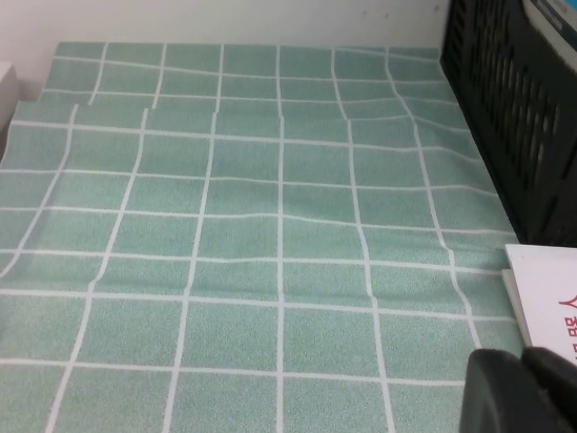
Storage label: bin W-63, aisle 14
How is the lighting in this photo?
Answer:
Soft and fairly even
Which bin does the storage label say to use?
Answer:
The label says to use bin W-63.
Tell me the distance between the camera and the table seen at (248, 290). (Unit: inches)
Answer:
The distance between the camera and the table seen at (248, 290) comes out to 13.4 in.
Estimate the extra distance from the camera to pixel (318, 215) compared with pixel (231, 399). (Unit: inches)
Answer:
The depth of pixel (318, 215) minus the depth of pixel (231, 399) comes out to 4.5 in.
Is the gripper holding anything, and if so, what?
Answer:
The gripper doesn't appear to be holding anything.
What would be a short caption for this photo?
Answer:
Green checked cloth on a table
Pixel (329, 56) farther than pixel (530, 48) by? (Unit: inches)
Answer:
Taking pixel (530, 48) as the reference, pixel (329, 56) is farther away by 7.6 in.
